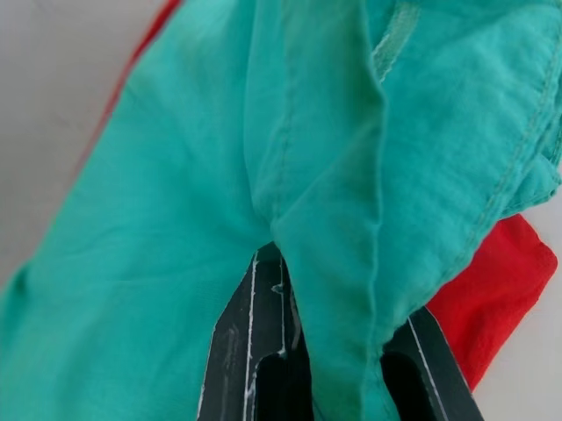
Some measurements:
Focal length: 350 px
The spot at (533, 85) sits 7.1 cm from the camera.
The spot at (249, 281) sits 7.0 cm from the camera.
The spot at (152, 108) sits 12.4 cm from the camera.
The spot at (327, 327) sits 6.1 cm from the camera.
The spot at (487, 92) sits 6.9 cm from the camera.
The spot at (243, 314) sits 6.4 cm from the camera.
